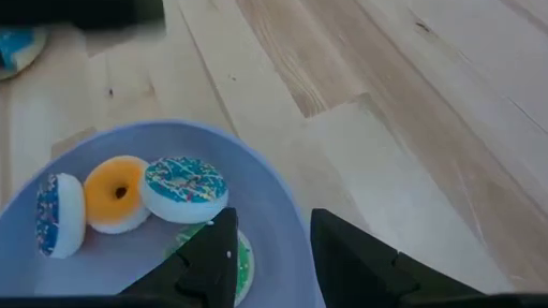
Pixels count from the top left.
Suppose something hits the teal-blue donut at <183, 186> on the side next to the dark blue sprinkled donut at <48, 216>. Does the teal-blue donut at <183, 186> move left or right in the image?
Right.
Would sliding the teal-blue donut at <183, 186> leftward in the image start closing the horizontal gap to the dark blue sprinkled donut at <48, 216>?
Yes.
